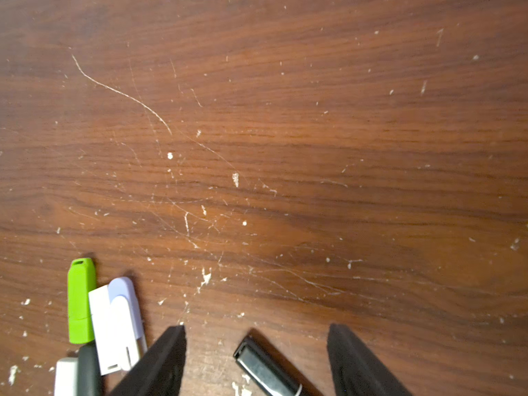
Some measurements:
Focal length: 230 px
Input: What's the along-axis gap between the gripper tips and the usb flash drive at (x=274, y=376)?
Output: Approx. 1.9 centimetres.
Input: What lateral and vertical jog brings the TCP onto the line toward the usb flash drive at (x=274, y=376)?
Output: Right by 1.2 centimetres, then down by 5.6 centimetres.
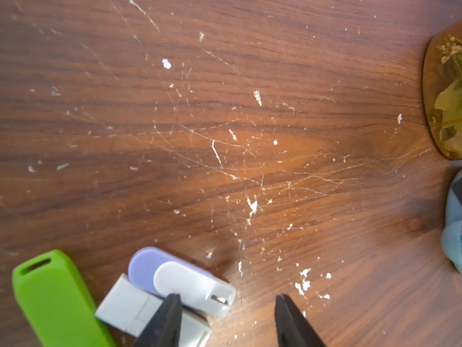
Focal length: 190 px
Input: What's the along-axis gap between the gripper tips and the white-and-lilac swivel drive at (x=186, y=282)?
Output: Approx. 0.5 centimetres.
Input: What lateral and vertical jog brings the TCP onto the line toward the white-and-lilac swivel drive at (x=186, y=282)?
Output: Left by 2.2 centimetres, then up by 0.1 centimetres.
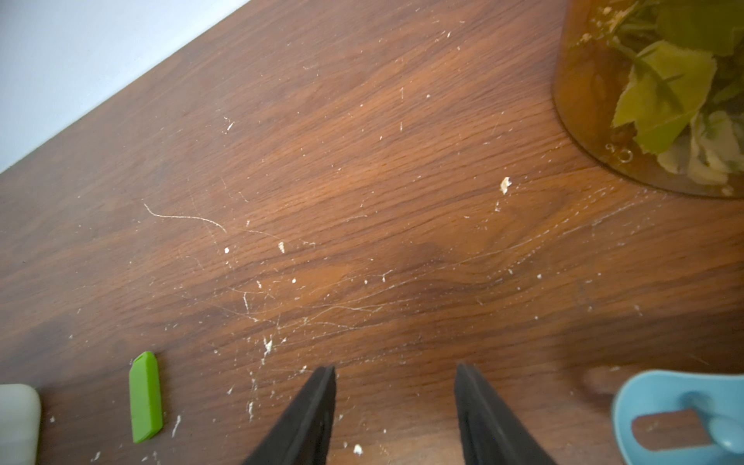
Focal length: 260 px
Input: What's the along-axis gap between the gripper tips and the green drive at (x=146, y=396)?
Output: Approx. 6.2 centimetres.
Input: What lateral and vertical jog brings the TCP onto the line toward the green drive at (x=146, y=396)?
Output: Left by 18.5 centimetres, then down by 10.3 centimetres.
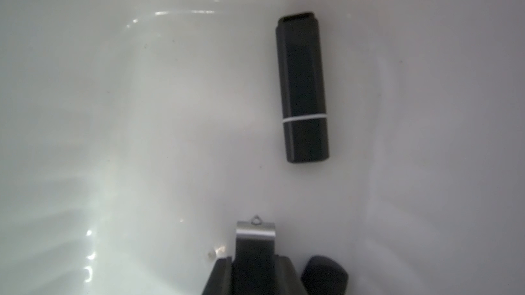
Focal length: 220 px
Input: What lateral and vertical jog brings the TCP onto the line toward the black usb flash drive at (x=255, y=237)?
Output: Right by 0.0 centimetres, then up by 1.6 centimetres.
